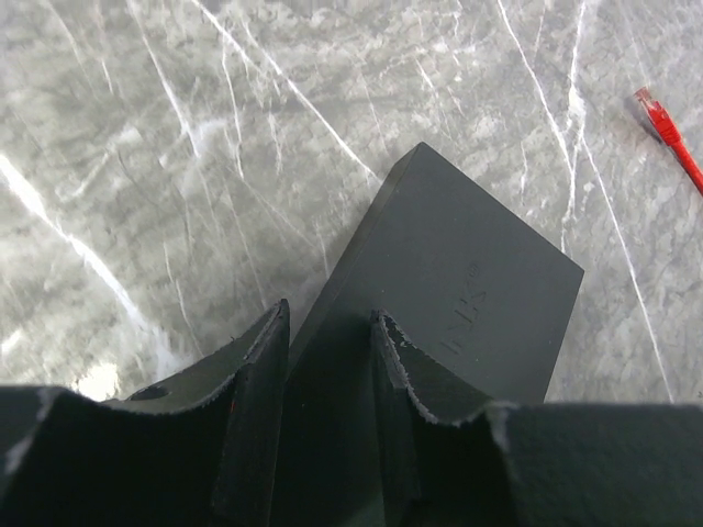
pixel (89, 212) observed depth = 14.8 centimeters.
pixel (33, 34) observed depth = 15.2 centimeters.
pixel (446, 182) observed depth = 17.9 centimeters.
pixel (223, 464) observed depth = 6.6 centimeters.
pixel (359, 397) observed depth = 14.6 centimeters.
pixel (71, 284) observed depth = 14.2 centimeters.
